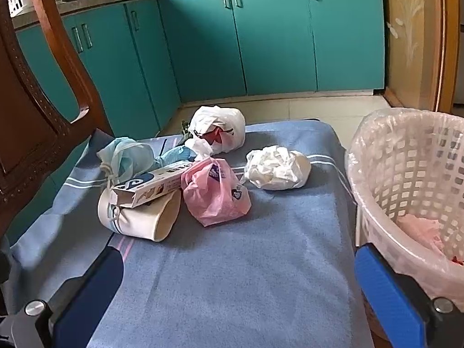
Across the image, toward the paper cup, which way does the crumpled white wad need to go? Left or right?
=> Left
Is the crumpled white wad narrow enough for a parallel gripper with a 4 inches stroke?
=> Yes
To reach the pale blue mask, does the crumpled white wad need to go left or right, judging by the image?
=> Left
To reach the pale blue mask, does the blue cloth at 236,283 need to go left or right, judging by the image?
=> Left
